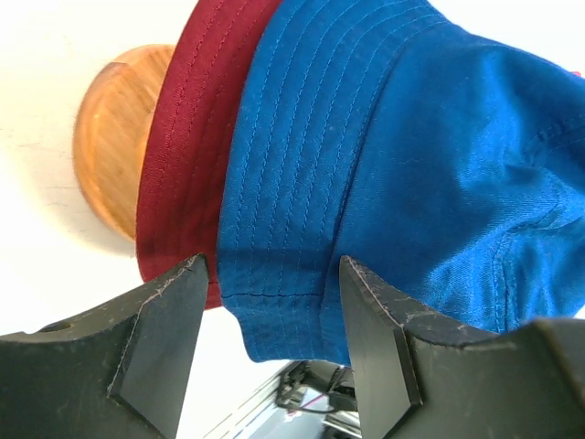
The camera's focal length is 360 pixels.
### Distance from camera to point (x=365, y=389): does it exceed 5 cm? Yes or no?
Yes.

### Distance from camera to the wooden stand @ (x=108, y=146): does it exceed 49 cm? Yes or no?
No.

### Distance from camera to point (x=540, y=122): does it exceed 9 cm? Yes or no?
Yes.

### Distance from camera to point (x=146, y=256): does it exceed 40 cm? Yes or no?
No.

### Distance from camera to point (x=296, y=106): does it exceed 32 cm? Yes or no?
No.

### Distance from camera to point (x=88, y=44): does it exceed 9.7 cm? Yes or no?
Yes.

